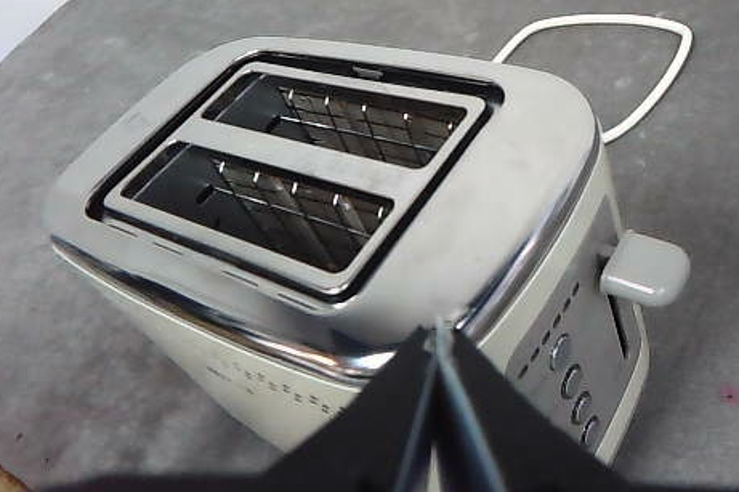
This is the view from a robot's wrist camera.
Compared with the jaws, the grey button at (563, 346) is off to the right.
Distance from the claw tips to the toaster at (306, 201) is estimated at 189 mm.
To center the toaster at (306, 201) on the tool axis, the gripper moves 61 mm to the left and 41 mm down.
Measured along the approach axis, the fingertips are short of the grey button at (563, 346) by 114 mm.
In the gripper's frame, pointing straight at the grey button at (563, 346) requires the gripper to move down.
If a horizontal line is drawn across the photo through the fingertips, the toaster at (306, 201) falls above it.
